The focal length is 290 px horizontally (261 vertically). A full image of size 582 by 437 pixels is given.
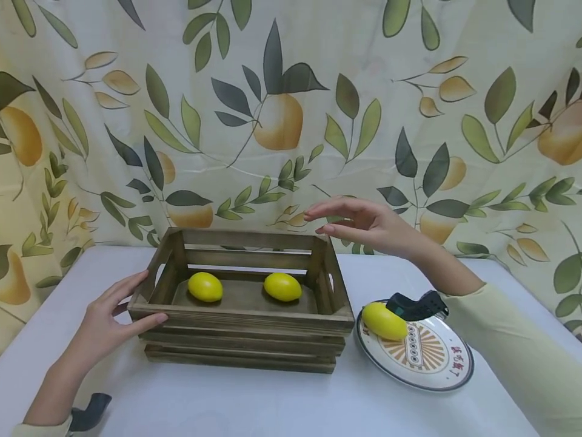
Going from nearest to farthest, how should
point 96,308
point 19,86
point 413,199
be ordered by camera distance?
point 96,308 → point 19,86 → point 413,199

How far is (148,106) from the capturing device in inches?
18.95

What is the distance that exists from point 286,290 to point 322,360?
14.5 cm

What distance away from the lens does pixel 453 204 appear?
2.191ft

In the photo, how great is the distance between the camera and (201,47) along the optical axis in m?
0.432

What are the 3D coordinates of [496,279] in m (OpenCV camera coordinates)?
(0.440, 0.148, 0.718)

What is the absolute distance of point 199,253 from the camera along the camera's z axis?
56.9cm

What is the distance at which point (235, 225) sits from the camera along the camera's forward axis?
65.8 cm

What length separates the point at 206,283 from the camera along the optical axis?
54.5 cm

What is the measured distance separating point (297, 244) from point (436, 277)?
0.838 feet

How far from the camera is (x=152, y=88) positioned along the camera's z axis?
45.5 cm

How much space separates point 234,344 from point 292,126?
0.429m

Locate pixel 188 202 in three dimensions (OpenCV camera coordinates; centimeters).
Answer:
(-22.3, -4.0, 60.8)

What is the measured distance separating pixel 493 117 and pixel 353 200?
36.3 cm

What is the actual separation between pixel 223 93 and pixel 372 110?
0.848 ft

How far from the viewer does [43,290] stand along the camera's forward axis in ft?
1.769

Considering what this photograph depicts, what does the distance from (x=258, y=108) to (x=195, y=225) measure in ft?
1.044

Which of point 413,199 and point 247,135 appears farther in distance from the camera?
point 413,199

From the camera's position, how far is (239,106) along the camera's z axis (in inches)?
19.45

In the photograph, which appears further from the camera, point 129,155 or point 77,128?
point 129,155

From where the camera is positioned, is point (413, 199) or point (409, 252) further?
point (413, 199)

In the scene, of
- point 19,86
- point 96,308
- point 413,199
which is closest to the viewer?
point 96,308

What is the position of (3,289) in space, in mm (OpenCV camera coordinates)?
(-488, 136, 422)
